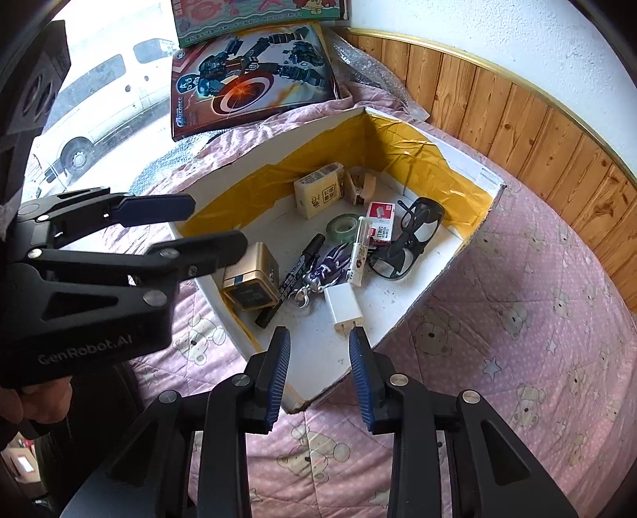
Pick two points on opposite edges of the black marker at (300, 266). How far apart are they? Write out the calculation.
Real span: about 13.2 cm
Opposite edges: (258, 325), (323, 235)
Span in the image = sqrt((323 - 258)^2 + (325 - 235)^2) = 111 px
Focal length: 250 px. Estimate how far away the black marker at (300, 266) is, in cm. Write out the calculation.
Distance = focal length * real span / span in the image = 250 * 13.2 / 111 = 29.7 cm
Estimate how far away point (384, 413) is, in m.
0.07
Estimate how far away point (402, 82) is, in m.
0.49
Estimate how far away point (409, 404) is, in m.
0.07
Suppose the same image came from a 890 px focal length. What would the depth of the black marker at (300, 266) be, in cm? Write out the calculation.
Distance = focal length * real span / span in the image = 890 * 13.2 / 111 = 105.8 cm
